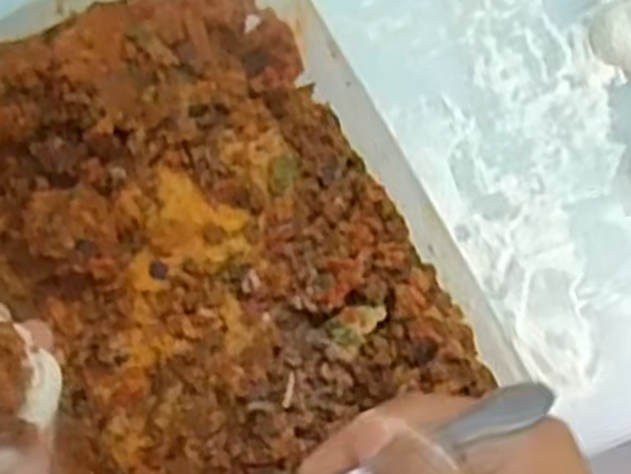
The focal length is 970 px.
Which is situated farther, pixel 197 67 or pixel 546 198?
pixel 546 198

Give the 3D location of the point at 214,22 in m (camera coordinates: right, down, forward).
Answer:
(-0.044, -0.093, 0.423)

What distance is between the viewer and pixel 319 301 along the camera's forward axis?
0.395 m

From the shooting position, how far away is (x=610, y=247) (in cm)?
52.2

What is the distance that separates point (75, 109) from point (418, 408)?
0.635 ft

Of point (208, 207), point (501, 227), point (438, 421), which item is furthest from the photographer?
point (501, 227)

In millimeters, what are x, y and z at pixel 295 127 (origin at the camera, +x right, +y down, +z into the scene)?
(-10, -50, 449)

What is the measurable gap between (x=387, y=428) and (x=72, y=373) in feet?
0.530

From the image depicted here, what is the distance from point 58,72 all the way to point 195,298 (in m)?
0.110

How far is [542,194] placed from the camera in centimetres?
53.0

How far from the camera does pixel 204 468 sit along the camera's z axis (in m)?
0.388

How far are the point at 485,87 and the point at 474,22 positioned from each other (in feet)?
0.134

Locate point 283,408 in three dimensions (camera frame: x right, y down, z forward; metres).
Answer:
(-0.013, 0.069, 0.390)

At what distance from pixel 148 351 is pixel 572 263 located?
23.3cm

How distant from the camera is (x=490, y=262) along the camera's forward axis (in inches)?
20.26

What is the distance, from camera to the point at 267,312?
0.417 metres

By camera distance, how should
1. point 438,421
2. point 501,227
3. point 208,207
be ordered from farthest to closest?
point 501,227 → point 208,207 → point 438,421

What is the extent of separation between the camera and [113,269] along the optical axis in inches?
15.70

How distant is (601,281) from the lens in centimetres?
51.4

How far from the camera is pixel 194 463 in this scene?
391 mm

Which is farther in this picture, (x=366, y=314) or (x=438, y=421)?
(x=366, y=314)

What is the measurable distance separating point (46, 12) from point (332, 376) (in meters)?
0.203

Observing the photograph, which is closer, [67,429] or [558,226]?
[67,429]
